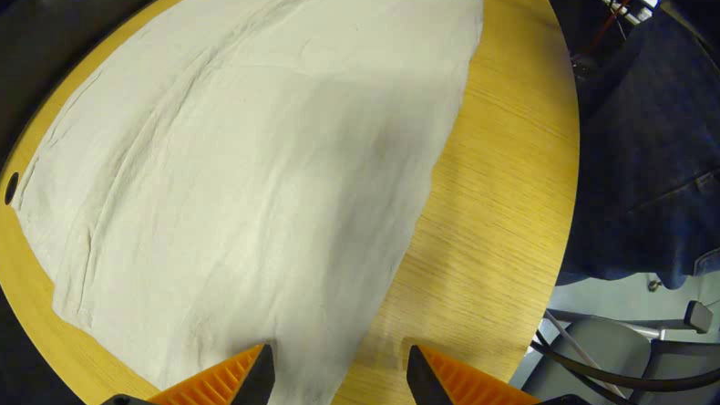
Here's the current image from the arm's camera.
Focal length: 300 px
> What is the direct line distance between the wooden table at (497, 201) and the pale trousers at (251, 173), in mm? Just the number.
149
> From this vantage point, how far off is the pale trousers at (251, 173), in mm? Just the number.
167
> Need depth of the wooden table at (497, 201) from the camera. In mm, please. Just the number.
162
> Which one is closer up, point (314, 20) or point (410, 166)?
point (410, 166)
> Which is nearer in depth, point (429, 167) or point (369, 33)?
point (429, 167)
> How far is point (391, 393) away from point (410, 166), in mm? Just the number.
151
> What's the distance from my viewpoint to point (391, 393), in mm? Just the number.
133
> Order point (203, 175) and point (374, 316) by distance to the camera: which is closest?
point (374, 316)
